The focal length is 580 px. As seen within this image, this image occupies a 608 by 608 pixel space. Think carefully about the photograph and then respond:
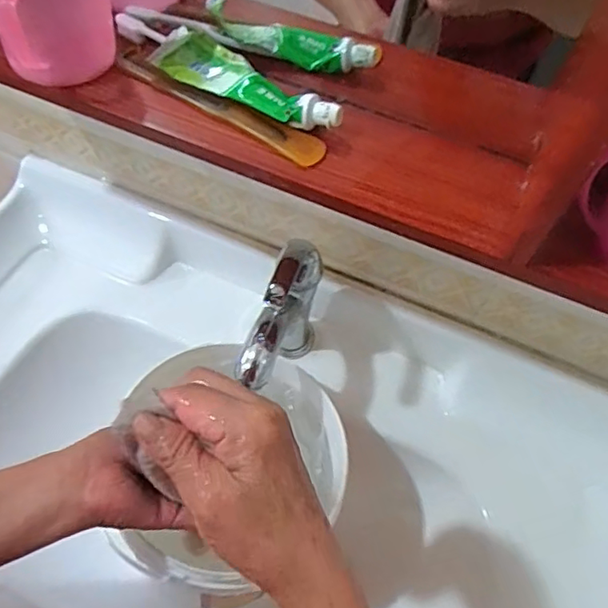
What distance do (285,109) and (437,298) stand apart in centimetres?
29.5

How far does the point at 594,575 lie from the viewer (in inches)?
23.76

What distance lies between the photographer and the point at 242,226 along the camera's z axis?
66.0 centimetres

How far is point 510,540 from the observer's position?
2.080 ft

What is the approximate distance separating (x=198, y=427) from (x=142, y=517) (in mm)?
163

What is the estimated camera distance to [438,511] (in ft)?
2.141

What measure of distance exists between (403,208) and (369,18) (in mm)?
506

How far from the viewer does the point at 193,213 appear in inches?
26.51

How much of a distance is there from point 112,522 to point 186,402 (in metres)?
0.167

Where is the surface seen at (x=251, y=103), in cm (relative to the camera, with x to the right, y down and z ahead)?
(-4.0, -15.3, 42.9)

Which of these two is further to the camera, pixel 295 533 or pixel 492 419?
pixel 492 419

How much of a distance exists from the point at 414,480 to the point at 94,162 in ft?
1.712

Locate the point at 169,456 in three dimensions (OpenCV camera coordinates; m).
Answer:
(-0.065, 0.072, 0.280)

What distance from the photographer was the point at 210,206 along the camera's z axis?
0.655 m

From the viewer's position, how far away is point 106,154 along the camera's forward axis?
65.9cm

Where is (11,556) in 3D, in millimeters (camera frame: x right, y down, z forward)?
(-193, 166, 383)

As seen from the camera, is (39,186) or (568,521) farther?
(39,186)

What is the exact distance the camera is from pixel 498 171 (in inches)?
16.86

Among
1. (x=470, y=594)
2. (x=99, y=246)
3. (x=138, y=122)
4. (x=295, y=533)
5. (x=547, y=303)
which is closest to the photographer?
(x=295, y=533)

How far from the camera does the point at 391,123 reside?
45.2 centimetres

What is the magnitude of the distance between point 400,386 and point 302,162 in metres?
0.335

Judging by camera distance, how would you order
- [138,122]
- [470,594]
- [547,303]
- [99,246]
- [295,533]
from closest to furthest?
[295,533], [138,122], [547,303], [470,594], [99,246]
